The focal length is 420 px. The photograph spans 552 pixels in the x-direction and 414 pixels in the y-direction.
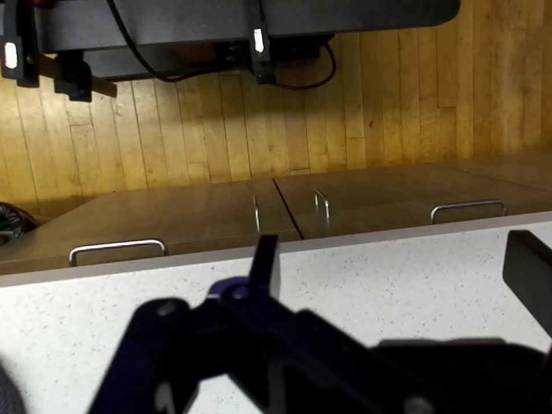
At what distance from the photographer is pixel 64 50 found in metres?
0.387

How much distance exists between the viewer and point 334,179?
39.93 inches

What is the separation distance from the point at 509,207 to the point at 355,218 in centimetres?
20.4

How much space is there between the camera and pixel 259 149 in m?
1.224

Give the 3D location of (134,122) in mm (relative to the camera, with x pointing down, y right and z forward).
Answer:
(-231, -386, 1188)

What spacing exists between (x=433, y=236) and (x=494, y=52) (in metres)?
1.088

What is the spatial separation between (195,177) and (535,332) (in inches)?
38.07

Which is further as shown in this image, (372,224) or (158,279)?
(372,224)

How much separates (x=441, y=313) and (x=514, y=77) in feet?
3.684

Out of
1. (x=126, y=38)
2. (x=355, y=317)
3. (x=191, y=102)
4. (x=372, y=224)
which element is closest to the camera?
(x=126, y=38)

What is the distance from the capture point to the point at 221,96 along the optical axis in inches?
46.91

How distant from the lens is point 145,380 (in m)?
0.085

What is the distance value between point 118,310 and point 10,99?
3.317ft

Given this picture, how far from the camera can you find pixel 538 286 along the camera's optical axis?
12.8 centimetres

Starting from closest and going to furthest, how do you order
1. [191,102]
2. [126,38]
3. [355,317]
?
[126,38], [355,317], [191,102]

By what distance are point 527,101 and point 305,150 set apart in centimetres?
72.3

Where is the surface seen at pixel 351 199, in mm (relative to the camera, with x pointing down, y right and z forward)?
(-14, 132, 724)

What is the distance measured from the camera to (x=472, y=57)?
1219mm

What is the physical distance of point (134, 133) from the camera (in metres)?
1.193

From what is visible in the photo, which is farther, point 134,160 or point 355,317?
point 134,160

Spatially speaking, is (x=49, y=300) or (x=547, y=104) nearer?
(x=49, y=300)

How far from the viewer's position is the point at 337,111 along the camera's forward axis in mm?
1221

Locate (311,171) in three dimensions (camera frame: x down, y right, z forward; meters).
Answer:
(-0.106, 0.108, 1.245)
